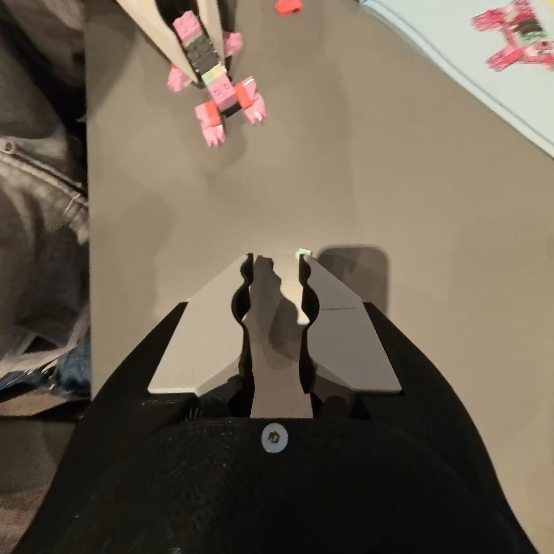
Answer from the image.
Of the spot at pixel (374, 257) and the spot at pixel (221, 349), which has the smaller depth? The nearer one is the spot at pixel (221, 349).
What is the depth value of the spot at pixel (61, 272)? Approximately 22.1 cm.
How far back from the lens is the spot at pixel (378, 88)? I'd estimate 16.8 cm.
Is the spot at pixel (73, 47) nearer to the point the photo was taken from than the spot at pixel (531, 301)? nope
Along the viewing direction, how far away is the spot at pixel (492, 35)? Depth: 15.6 cm.
Measure the straight-line distance from the spot at pixel (221, 349) to the spot at pixel (492, 35). Estimated: 26.0 cm.
